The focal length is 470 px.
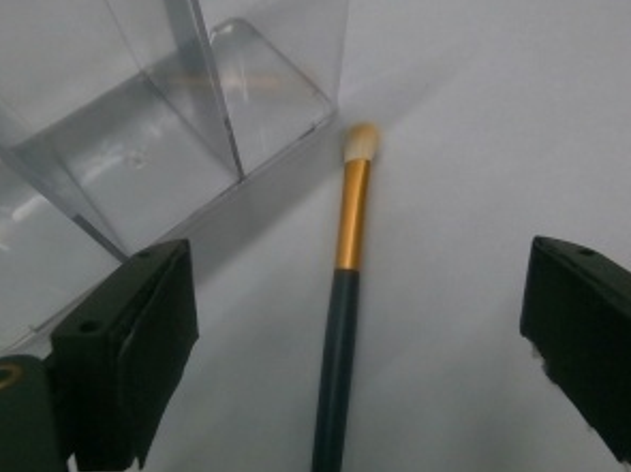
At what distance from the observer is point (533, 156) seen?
151mm

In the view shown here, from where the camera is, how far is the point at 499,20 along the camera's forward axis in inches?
6.78

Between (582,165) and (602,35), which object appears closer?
(582,165)

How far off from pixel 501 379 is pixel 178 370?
8.6 centimetres

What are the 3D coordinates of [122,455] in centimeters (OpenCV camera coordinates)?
(-2.8, 3.2, 6.7)

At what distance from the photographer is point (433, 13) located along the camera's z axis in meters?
0.173

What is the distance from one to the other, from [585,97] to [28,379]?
178 millimetres

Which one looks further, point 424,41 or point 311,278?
point 424,41

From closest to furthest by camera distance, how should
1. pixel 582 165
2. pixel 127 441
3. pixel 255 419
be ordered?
pixel 127 441, pixel 255 419, pixel 582 165

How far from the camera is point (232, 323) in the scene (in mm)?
130

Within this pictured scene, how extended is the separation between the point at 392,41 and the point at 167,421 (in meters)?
0.144

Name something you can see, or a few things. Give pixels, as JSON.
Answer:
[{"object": "clear plastic organizer", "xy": [108, 163]}]

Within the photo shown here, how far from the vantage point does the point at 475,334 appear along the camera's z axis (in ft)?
0.426

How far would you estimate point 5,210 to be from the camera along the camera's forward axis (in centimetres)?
13.9

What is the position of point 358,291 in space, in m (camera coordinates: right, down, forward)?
(0.012, 0.016, 0.131)

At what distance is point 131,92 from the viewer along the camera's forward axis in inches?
6.09

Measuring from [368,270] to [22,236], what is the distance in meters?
0.103

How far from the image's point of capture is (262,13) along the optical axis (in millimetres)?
170
